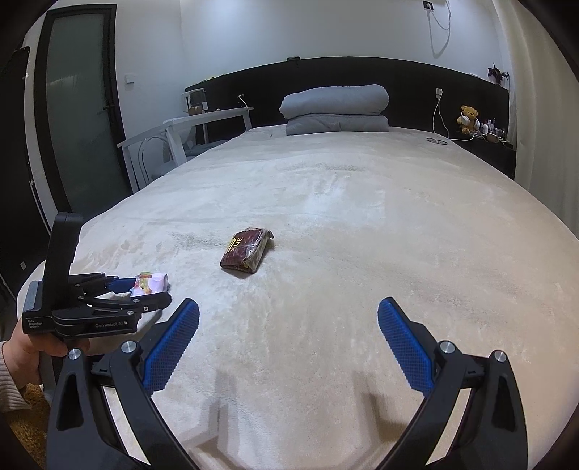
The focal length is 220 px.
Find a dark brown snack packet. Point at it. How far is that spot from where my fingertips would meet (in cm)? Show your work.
Where the fingertips would meet: at (288, 301), depth: about 12.9 cm
Dark brown snack packet: at (244, 252), depth: about 24.7 cm
Forward = object depth - fingertip depth = 24.7 - 12.9 = 11.8 cm
Right of the fingertips: about -4.8 cm
Down from the fingertips: about -2.3 cm
Straight-line distance = sqrt(forward^2 + right^2 + down^2) = sqrt(11.8^2 + (-4.8)^2 + (-2.3)^2) = 12.9 cm
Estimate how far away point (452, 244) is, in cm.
25.2
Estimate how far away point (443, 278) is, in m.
0.21
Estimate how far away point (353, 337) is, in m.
0.17
